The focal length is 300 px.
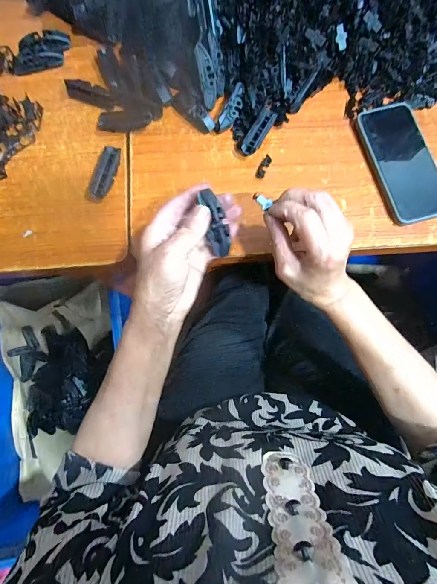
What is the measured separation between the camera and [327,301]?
1.073 ft

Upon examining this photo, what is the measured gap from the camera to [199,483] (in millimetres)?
242

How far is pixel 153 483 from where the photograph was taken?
0.857ft

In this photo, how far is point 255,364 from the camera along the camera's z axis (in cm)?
48.9

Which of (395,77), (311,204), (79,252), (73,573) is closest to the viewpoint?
(73,573)

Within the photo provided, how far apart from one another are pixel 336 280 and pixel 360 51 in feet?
1.111

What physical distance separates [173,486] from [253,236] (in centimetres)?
27.9

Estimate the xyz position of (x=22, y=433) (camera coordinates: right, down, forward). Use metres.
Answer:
(-0.547, 0.394, 0.833)

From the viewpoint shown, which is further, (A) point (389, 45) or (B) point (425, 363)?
(A) point (389, 45)

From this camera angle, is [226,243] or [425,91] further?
[425,91]

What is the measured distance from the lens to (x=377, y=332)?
33.6cm

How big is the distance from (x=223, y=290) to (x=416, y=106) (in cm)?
38.7

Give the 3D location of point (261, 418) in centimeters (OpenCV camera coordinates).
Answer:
(5.1, 15.1, 35.7)

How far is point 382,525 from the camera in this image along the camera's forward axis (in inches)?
7.88

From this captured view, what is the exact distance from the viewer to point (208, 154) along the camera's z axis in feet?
1.319

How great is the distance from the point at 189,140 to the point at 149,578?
1.448 feet

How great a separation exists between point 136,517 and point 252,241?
29.8cm

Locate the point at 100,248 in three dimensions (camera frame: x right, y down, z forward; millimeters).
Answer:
(-148, -55, 375)

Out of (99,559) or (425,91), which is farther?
(425,91)

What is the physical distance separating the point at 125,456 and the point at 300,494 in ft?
0.587

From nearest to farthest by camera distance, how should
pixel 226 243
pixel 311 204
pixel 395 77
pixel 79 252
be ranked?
pixel 311 204
pixel 226 243
pixel 79 252
pixel 395 77

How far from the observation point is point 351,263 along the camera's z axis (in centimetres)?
102.9

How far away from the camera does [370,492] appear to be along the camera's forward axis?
0.731ft
